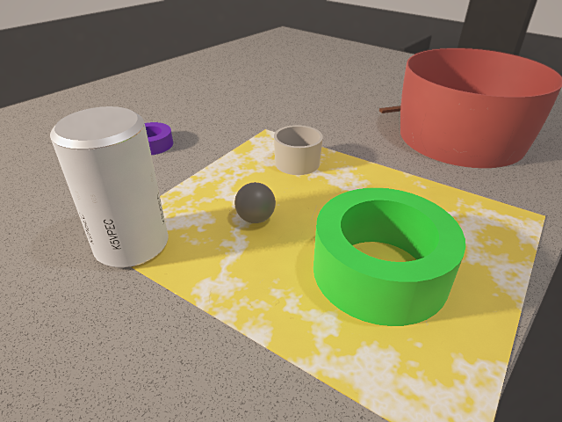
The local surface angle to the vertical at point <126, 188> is 0°.
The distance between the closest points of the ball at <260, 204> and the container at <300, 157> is 70 mm.
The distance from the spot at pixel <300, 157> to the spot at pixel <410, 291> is 221 mm.
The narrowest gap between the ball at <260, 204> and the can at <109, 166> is 66 mm.
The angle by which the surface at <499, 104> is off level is 90°.
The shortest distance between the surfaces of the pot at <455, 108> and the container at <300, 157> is 121 mm.
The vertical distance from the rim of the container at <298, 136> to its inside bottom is 32 mm.
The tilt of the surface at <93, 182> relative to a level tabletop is 90°.
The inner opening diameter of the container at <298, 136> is 50 mm.
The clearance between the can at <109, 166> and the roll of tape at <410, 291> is 134 mm.
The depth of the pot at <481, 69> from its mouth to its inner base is 89 mm.
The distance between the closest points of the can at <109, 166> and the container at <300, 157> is 155 mm.
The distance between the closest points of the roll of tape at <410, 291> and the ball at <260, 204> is 54 mm.
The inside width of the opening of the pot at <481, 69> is 173 mm.
